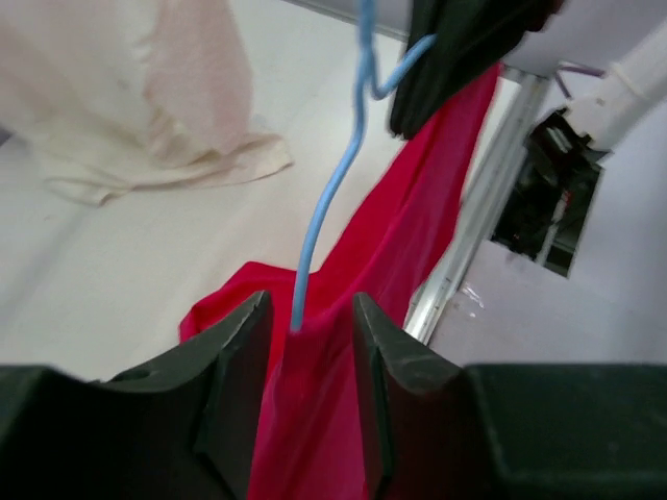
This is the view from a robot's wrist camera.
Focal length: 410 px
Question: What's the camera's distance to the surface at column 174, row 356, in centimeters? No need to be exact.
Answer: Approx. 9 centimeters

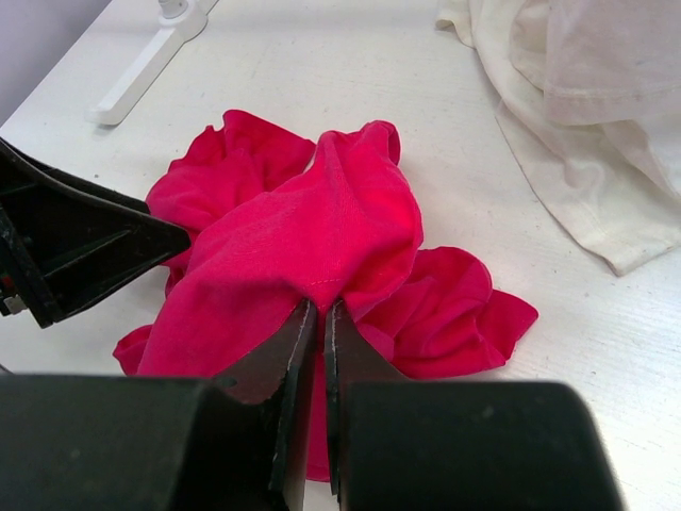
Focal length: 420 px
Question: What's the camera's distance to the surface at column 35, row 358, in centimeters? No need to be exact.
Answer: Approx. 38 centimeters

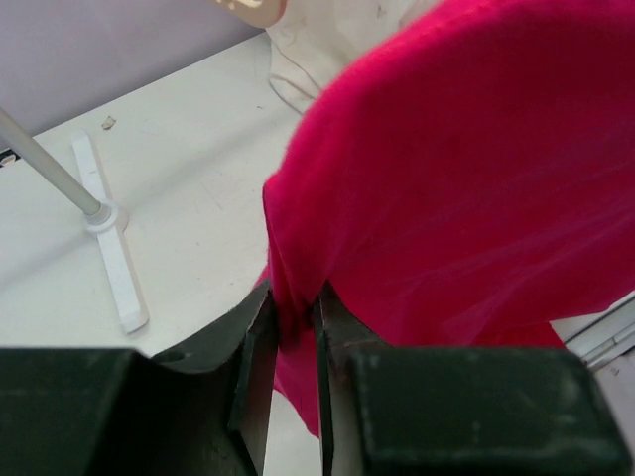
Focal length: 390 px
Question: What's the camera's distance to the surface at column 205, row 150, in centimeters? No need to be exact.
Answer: Approx. 62 centimeters

